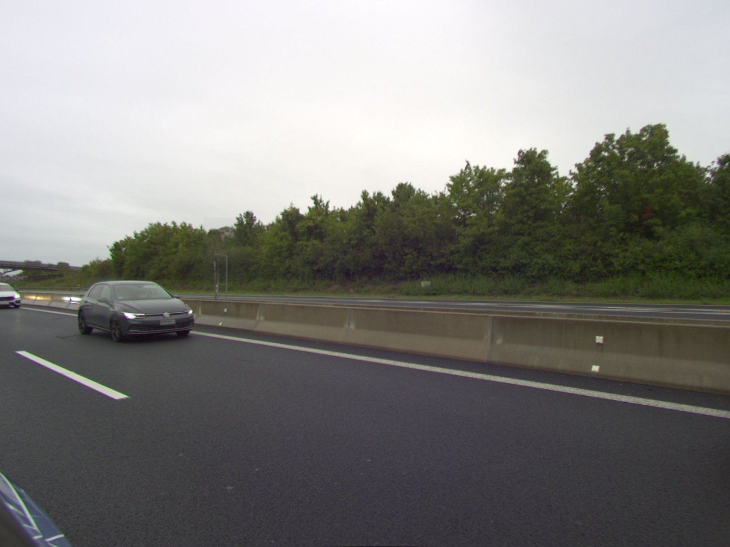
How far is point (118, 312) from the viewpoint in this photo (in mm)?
11430

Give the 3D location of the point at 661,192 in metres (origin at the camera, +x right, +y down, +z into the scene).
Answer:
(20.57, -5.48, 30.95)

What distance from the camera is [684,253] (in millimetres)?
28781

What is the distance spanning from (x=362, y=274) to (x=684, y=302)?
2826 centimetres

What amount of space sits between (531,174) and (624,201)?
7.64 meters

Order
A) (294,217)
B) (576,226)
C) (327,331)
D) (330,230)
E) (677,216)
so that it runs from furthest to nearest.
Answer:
(294,217) > (330,230) > (576,226) > (677,216) > (327,331)

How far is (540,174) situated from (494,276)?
363 inches

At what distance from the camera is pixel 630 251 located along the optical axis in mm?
30999

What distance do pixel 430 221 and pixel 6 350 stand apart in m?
35.9

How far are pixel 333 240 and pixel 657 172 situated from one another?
30.8m

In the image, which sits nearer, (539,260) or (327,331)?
(327,331)

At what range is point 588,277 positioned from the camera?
3253 centimetres

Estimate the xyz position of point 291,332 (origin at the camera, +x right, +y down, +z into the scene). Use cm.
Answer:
(-181, 141, 1135)

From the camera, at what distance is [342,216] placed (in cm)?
6016

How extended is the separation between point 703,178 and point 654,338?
34793 mm

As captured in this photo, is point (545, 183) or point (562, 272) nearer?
point (562, 272)

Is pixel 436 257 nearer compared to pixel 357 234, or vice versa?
pixel 436 257

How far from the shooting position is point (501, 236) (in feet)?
124

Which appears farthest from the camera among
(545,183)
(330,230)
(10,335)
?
(330,230)

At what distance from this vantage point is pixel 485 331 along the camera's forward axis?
7.87 m

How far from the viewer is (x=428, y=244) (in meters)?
43.1

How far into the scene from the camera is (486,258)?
3756cm

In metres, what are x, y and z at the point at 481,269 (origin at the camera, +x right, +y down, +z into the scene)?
(9.73, -0.37, 37.72)
